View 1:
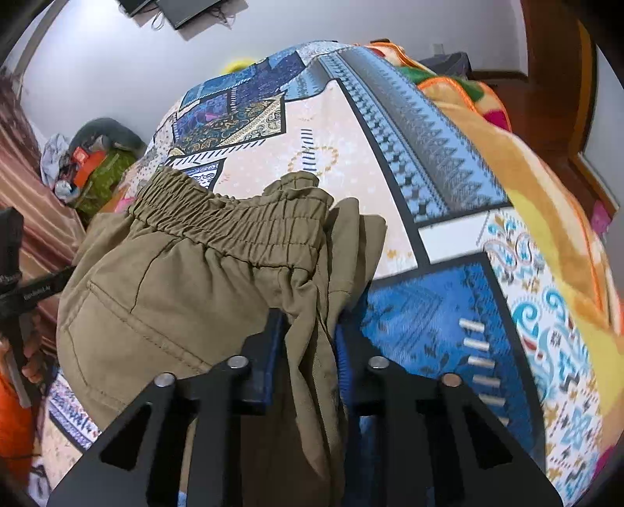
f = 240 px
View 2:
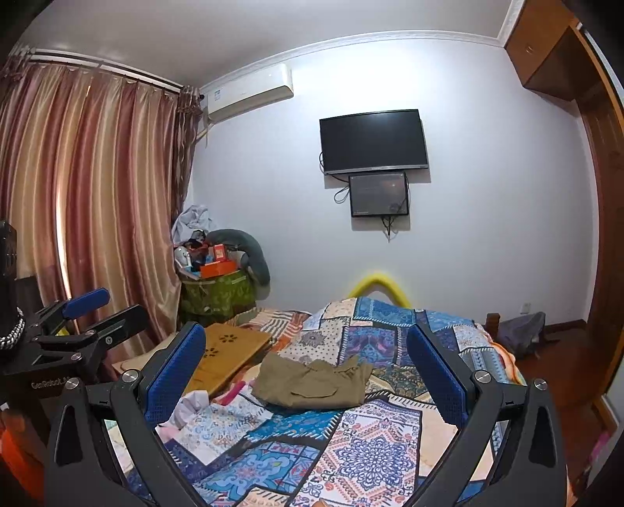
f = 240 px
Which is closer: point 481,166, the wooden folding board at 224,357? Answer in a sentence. Looking at point 481,166 and the wooden folding board at 224,357, the camera sits closer to the wooden folding board at 224,357.
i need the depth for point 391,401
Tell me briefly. The camera is separated from point 391,401 by 43.7 cm.
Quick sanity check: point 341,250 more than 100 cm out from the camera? yes
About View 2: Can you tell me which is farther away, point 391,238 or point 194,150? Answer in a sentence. Seen from the camera, of point 391,238 and point 194,150 the further one is point 194,150.
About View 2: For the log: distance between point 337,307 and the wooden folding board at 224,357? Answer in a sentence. The 3D distance between point 337,307 and the wooden folding board at 224,357 comes to 49.4 cm.
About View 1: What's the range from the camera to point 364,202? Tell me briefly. The distance between the lens and point 364,202 is 17.0 cm.
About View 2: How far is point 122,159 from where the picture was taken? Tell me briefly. The photo places point 122,159 at a depth of 130.1 cm.
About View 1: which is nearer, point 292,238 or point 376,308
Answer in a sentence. In the comparison between point 292,238 and point 376,308, the closer to the camera is point 376,308.
